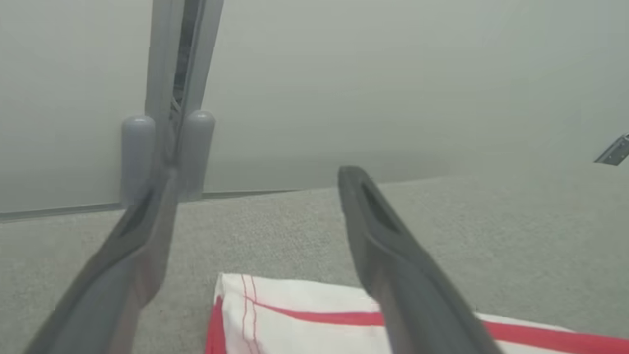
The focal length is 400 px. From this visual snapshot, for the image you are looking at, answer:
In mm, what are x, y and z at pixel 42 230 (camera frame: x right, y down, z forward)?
(-143, 29, 198)

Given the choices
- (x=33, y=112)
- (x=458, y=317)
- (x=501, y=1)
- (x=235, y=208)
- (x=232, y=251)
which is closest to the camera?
(x=458, y=317)

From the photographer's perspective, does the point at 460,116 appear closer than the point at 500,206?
No

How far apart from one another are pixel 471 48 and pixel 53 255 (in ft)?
1.970

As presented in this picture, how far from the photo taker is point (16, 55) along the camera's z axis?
345 millimetres

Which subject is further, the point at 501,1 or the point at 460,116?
the point at 460,116

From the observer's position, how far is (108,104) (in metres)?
0.430

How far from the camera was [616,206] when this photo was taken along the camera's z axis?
43.4 cm

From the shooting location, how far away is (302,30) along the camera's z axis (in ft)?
1.549

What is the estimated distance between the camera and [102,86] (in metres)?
0.412

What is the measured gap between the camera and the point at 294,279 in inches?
8.86

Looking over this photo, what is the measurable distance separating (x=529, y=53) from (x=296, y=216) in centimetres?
58.6

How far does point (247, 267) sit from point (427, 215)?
0.153 metres

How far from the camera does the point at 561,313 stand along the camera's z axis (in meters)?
0.277

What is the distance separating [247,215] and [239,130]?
31.8 cm

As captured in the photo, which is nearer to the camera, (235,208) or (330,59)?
(235,208)

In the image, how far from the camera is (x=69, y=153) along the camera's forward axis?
453mm

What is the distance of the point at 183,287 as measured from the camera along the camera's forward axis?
19.9 cm

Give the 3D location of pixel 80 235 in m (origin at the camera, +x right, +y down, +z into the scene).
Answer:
(-0.125, 0.032, 0.205)

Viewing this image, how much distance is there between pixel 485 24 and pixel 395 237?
0.596 meters

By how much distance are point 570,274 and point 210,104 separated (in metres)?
0.400

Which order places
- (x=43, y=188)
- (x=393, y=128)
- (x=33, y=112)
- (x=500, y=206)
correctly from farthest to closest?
(x=393, y=128), (x=43, y=188), (x=33, y=112), (x=500, y=206)

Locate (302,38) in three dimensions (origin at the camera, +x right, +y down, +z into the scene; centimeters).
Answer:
(-1.5, -16.7, 48.1)
